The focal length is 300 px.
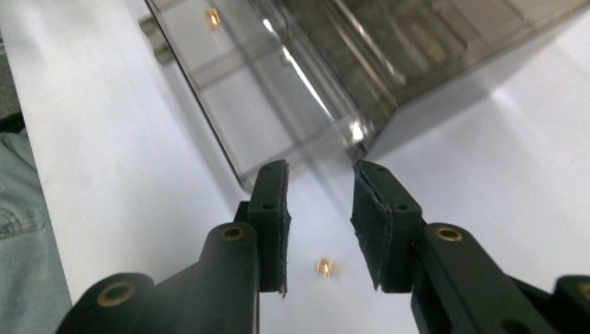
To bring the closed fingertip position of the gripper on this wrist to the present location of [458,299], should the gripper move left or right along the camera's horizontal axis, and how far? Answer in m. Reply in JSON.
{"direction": "right", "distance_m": 0.019}

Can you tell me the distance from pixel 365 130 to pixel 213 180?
0.12 metres

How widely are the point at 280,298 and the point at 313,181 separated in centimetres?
8.8

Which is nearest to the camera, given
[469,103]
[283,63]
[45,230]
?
[469,103]

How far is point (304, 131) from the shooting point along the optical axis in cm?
24.7

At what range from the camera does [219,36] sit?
0.910ft

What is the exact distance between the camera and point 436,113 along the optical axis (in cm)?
20.0

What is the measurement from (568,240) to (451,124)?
114 mm

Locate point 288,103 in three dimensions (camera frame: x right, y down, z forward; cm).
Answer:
(-0.5, -5.3, 25.4)

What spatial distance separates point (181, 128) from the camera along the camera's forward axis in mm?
253

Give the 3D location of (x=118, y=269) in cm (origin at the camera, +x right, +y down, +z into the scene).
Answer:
(-13.0, 7.6, 22.3)

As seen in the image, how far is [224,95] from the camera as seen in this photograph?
0.852ft

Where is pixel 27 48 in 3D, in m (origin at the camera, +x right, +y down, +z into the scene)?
(-0.253, -0.112, 0.285)

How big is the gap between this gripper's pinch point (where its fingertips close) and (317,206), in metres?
0.12

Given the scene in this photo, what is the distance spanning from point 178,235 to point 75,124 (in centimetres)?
13.8

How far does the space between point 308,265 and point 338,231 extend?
3.3cm

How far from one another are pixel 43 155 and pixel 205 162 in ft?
0.46

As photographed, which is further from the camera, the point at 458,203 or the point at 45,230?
the point at 45,230

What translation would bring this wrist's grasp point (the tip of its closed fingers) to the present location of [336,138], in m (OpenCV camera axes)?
(0.024, -0.029, 0.131)

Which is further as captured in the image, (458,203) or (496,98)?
(496,98)

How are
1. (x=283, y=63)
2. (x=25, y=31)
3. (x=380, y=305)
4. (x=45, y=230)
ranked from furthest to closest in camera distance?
(x=45, y=230)
(x=25, y=31)
(x=283, y=63)
(x=380, y=305)

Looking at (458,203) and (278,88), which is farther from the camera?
(278,88)

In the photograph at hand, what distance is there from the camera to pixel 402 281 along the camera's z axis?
3.00 inches

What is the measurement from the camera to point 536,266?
8.28 inches

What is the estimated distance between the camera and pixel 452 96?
183 millimetres

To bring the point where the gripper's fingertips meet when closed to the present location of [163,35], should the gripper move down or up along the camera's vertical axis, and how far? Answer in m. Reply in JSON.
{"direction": "up", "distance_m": 0.086}

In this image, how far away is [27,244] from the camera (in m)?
0.30
